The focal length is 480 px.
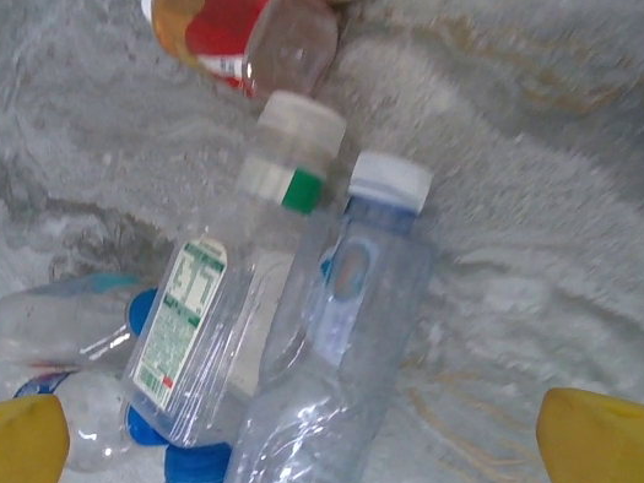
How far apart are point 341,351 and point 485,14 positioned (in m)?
0.163

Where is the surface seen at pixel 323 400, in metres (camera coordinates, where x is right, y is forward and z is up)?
(0.000, 0.182, -0.060)

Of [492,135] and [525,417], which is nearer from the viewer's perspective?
[525,417]

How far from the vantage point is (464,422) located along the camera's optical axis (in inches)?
7.81

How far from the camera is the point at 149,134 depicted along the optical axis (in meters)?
0.337

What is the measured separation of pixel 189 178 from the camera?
1.009 ft

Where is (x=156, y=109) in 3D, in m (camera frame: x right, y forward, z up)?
(-0.119, 0.337, 0.095)

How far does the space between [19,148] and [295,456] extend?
1.390 feet

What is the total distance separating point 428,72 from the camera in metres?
0.228

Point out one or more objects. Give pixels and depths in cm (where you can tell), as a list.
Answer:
- green-band bottle (226, 309)
- white-cap bottle (352, 321): 18.2 cm

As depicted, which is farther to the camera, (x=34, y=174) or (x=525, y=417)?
(x=34, y=174)

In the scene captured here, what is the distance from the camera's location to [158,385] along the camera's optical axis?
209 mm

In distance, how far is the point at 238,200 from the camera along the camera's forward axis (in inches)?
8.60

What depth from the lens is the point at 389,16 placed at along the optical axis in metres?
0.244

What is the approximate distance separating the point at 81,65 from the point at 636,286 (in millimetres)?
429

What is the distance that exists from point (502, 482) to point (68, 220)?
13.95 inches

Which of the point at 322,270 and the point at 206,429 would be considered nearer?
the point at 322,270

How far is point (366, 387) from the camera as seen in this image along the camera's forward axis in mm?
185
